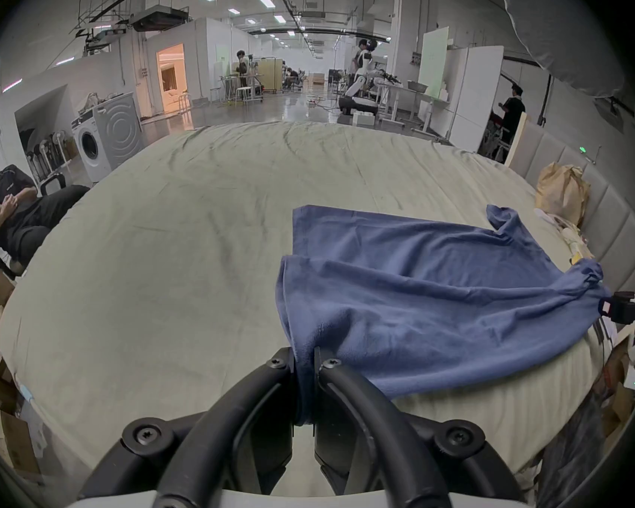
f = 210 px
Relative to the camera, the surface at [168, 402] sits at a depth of 5 inches.
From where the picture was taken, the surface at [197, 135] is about 28 inches away.
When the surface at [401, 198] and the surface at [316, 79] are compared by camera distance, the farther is the surface at [316, 79].
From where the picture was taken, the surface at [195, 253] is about 11 inches away.
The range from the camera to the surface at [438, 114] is 116 inches.
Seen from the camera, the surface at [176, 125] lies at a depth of 124 inches.
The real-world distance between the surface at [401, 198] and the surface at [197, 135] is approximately 32 inches.
